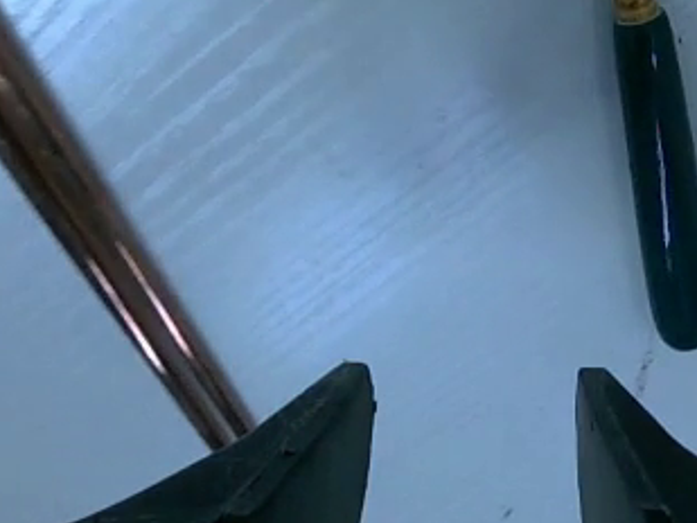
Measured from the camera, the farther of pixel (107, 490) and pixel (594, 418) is pixel (107, 490).
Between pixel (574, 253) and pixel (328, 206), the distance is 5.5 cm.
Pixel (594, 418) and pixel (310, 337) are 10.1 cm apart.
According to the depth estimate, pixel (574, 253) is 19.4 cm from the camera.
